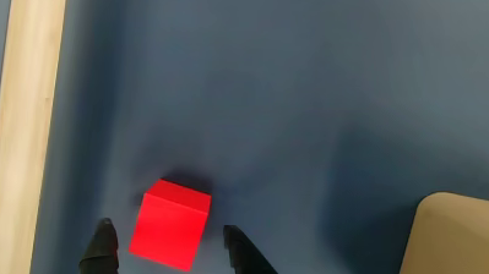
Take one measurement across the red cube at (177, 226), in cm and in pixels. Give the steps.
Real size ~ 2.9 cm
Endpoints: (139, 214), (202, 234)
Size in pixels = sqrt((202 - 139)**2 + (234 - 214)**2) = 66 px
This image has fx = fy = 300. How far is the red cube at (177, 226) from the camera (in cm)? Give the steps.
Distance from the camera = focal length * real size / size in pixels = 300 * 2.9 / 66 = 13.2 cm
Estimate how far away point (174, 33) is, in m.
0.146
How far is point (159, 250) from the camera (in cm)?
13.4
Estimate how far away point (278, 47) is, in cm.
14.1
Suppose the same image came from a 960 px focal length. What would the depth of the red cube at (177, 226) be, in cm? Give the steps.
Distance from the camera = focal length * real size / size in pixels = 960 * 2.9 / 66 = 42.2 cm
